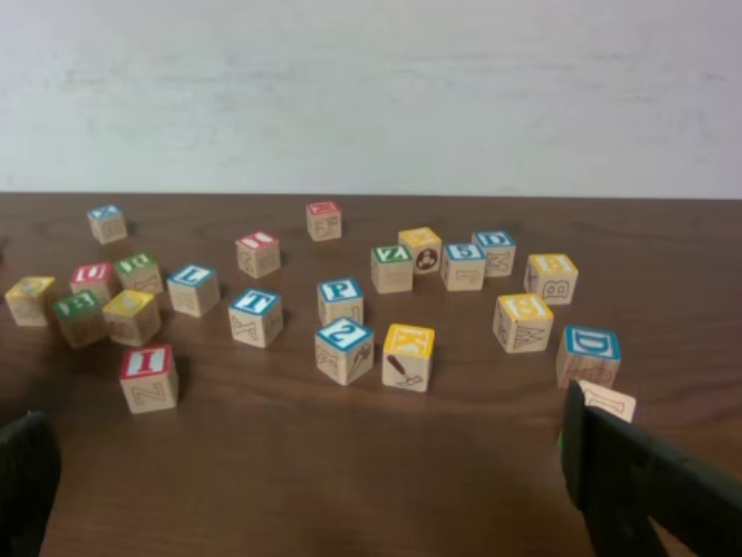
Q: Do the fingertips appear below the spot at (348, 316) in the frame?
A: Yes.
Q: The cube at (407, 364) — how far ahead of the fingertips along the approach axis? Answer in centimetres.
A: 20.0
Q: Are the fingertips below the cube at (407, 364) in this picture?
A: Yes.
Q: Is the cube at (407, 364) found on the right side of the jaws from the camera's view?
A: Yes.
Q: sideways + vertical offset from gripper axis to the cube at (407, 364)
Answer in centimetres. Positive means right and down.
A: [6.3, 11.5]
